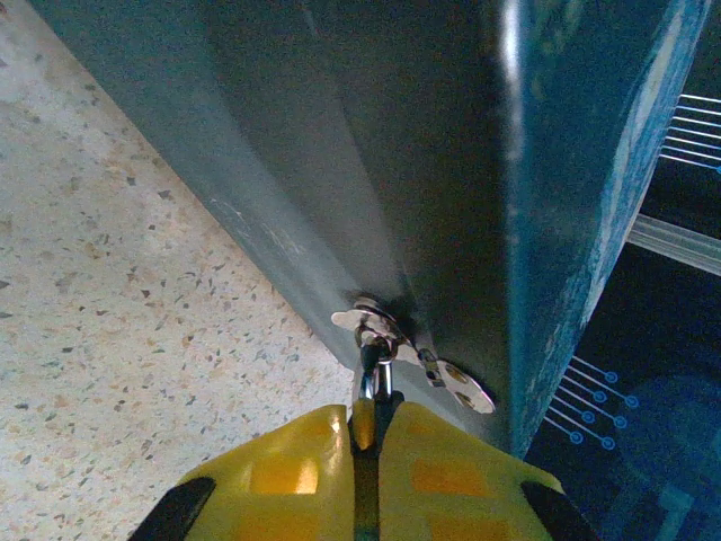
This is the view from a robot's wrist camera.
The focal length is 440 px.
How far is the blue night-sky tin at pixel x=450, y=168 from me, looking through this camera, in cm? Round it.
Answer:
The camera is 4cm from the blue night-sky tin at pixel x=450, y=168.
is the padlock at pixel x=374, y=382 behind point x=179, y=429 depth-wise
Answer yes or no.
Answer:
No
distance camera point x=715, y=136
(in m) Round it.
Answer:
0.55m from the camera.
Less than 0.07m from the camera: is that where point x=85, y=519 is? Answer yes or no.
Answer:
No
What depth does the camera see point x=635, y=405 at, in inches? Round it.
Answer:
26in or so.
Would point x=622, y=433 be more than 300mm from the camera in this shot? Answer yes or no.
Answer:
Yes
